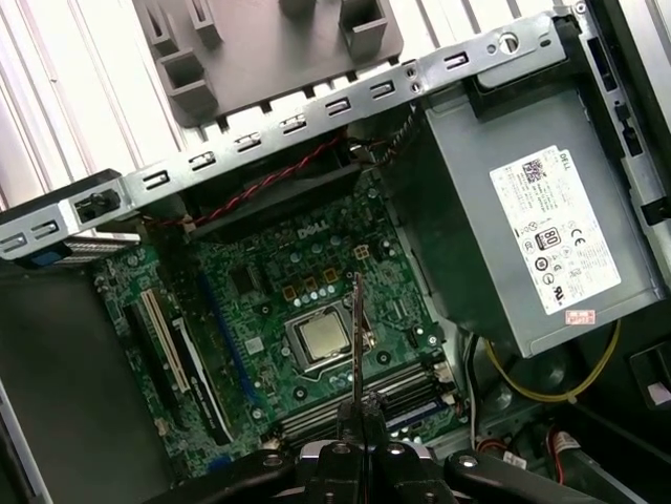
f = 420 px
Which is further off, point <552, 321> or the socket at <320, 335>? -> I'd go with the socket at <320, 335>.
Which is further off, point <489, 436> or point <473, 89>? -> I'd go with point <489, 436>.
Which is further off, point <456, 326> or point <570, 292>? -> I'd go with point <456, 326>.
Judging from the image, how far is the socket at <320, 335> from point <84, 18>? -> Somewhere around 33.6 cm.
